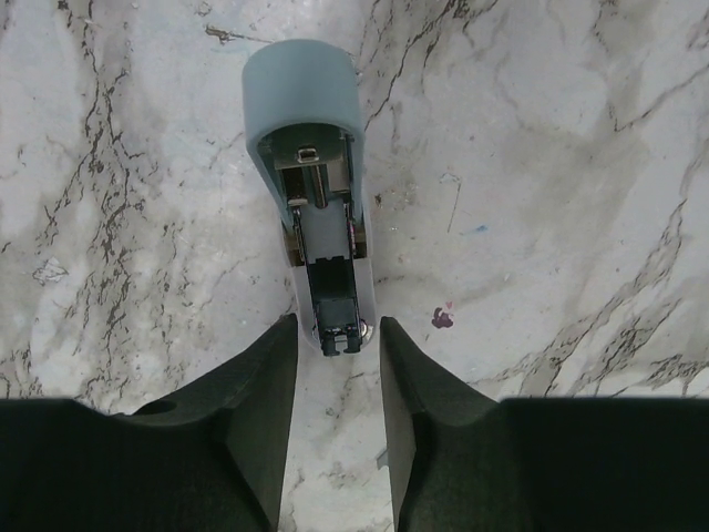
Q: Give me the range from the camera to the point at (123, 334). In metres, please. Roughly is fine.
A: 0.16
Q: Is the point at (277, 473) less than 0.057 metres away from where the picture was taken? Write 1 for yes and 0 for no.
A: 0
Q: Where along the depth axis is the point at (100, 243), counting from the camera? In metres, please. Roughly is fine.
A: 0.15
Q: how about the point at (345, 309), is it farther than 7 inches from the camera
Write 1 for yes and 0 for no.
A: 0
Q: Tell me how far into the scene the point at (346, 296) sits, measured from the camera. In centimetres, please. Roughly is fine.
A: 14
